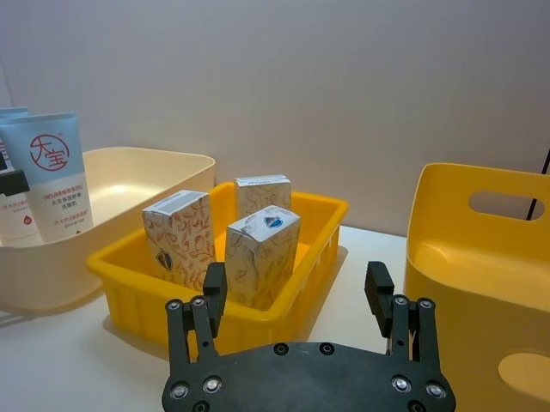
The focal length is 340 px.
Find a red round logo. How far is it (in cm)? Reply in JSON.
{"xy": [48, 149], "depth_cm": 34.6}
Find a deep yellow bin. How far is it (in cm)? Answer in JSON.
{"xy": [482, 263], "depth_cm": 42.9}
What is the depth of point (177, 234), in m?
0.308
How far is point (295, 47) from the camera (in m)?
0.461
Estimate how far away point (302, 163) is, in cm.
51.8
